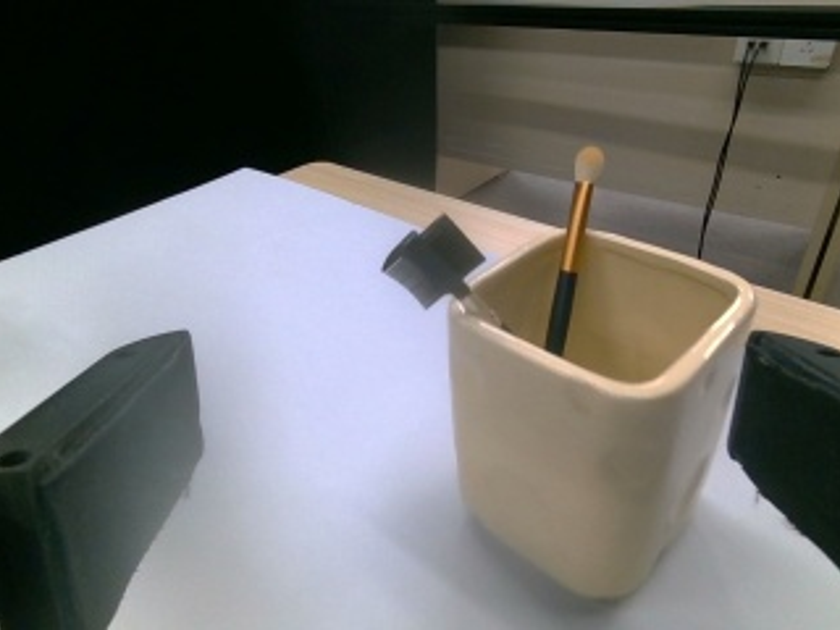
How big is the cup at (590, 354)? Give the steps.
Physical size ≈ 12.8 cm
Edge pixels: (527, 558), (626, 240)
Apparent size = √((626 − 527)² + (558 − 240)²) = 333 px
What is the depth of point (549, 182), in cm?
195.4
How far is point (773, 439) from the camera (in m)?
0.078
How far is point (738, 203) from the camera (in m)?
1.314
